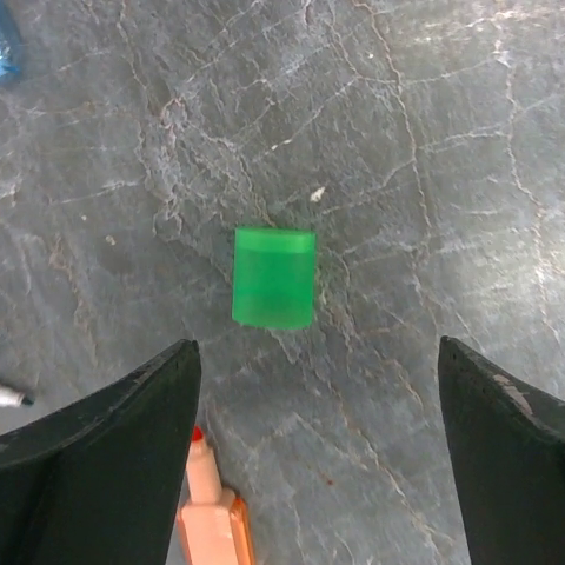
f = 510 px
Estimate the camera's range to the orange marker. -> About 19.3cm
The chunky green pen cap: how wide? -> About 2.6cm
